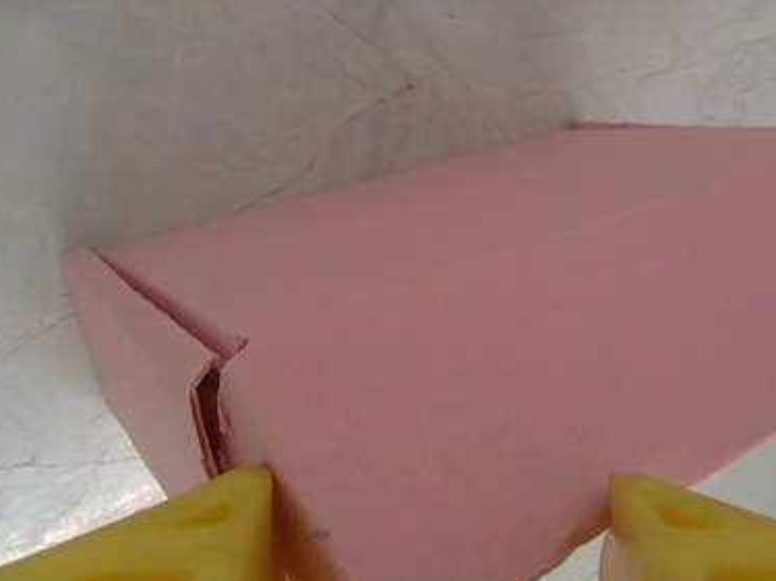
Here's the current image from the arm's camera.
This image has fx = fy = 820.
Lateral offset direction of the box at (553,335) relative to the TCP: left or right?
Right.
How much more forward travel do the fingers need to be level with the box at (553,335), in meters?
0.023 meters.
